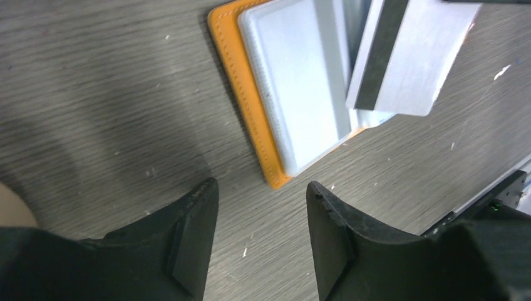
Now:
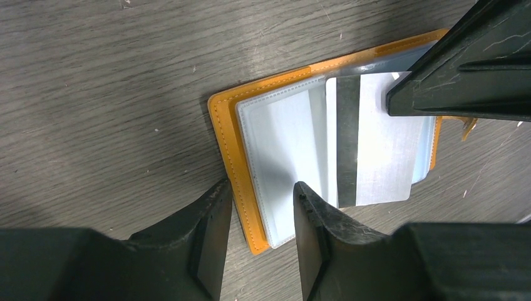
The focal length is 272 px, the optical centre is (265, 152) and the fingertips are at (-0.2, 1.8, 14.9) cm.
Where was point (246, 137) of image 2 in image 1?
[255, 49]
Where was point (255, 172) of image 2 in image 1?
[268, 89]
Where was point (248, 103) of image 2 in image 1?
[257, 8]
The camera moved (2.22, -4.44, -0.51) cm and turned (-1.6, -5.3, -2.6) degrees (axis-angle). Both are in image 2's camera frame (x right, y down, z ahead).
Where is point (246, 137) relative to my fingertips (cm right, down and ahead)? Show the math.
Match in image 1: (255, 49)
Lens distortion: small
Corrected for the turn = (255, 49) rotated by (1.6, 5.3, 2.6) degrees = (285, 40)
Disparity in y = 40 − 137 = -97 px
Pixels from centre = 40 − 152 = -112 px
Depth = (focal length × move down − pixels from centre × move ahead) ÷ disparity = (272 × (-4.44) − (-112) × (-0.51)) ÷ (-97) = (-1207.68 − 57.12) ÷ (-97) = -1264.8 ÷ (-97) = 13.0 cm
Right of the camera = (x − centre x) × depth ÷ focal length = (246 − 265) × 13.0 ÷ 272 = -0.9 cm
Down from the camera = (y − centre y) × depth ÷ focal length = (137 − 152) × 13.0 ÷ 272 = -0.7 cm
Offset = (right, down, depth) − fingertips = (-0.9, -0.7, 13.0) − (-0.2, 1.8, 14.9) = (-0.7, -2.5, -1.9) cm
Between the fingers? no
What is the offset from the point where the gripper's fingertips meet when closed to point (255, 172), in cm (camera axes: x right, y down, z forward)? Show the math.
Match in image 1: (268, 89)
Lens distortion: small
Corrected for the turn = (268, 89) rotated by (1.6, 5.3, 2.6) degrees = (296, 81)
Disparity in y = 81 − 172 = -91 px
Pixels from centre = 81 − 152 = -71 px
Depth = (focal length × move down − pixels from centre × move ahead) ÷ disparity = (272 × (-4.44) − (-71) × (-0.51)) ÷ (-91) = (-1207.68 − 36.21) ÷ (-91) = -1243.89 ÷ (-91) = 13.7 cm
Right of the camera = (x − centre x) × depth ÷ focal length = (255 − 265) × 13.7 ÷ 272 = -0.5 cm
Down from the camera = (y − centre y) × depth ÷ focal length = (172 − 152) × 13.7 ÷ 272 = 1.0 cm
Offset = (right, down, depth) − fingertips = (-0.5, 1.0, 13.7) − (-0.2, 1.8, 14.9) = (-0.3, -0.8, -1.2) cm
Between the fingers? maybe
